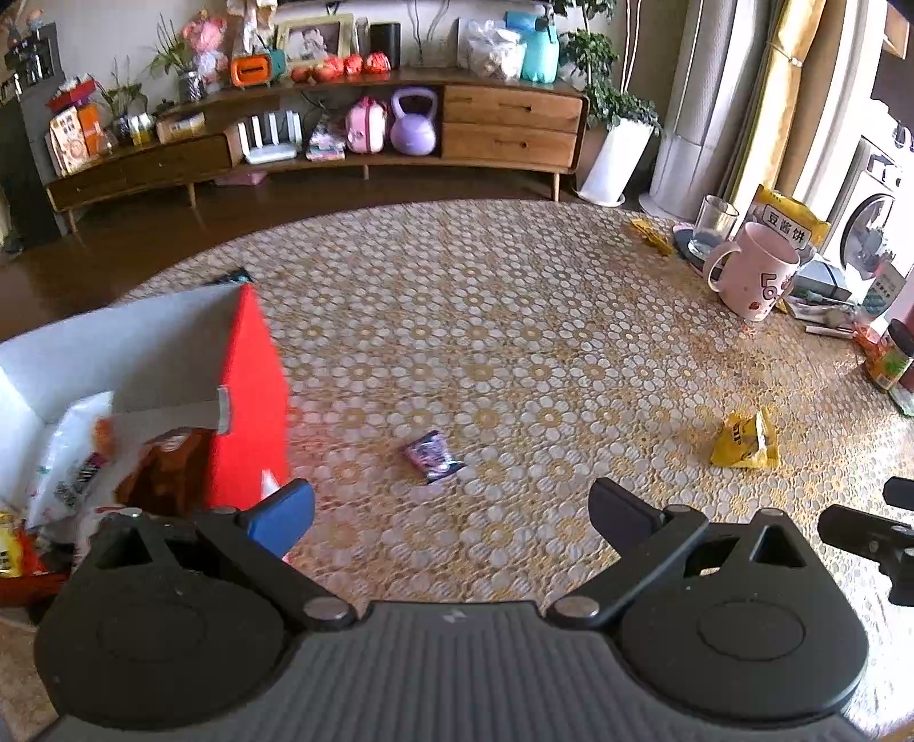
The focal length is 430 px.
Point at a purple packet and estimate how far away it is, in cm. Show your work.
Location: (432, 456)
Endpoints: (418, 469), (447, 446)
Size in the image = √((447 - 418)² + (469 - 446)²) = 37 px
Actual size ≈ 2.5 cm
Depth = focal length × actual size / size in the image = 430 × 2.5 / 37 = 29.1 cm
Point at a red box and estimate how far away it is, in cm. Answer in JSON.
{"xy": [245, 400], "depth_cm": 21.2}
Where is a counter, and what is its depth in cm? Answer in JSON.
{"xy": [514, 320], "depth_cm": 38.9}
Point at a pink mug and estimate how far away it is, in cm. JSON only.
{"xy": [748, 279], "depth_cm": 39.1}
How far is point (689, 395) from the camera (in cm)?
34.2
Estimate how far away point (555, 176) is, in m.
1.525
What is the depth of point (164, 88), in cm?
128.9
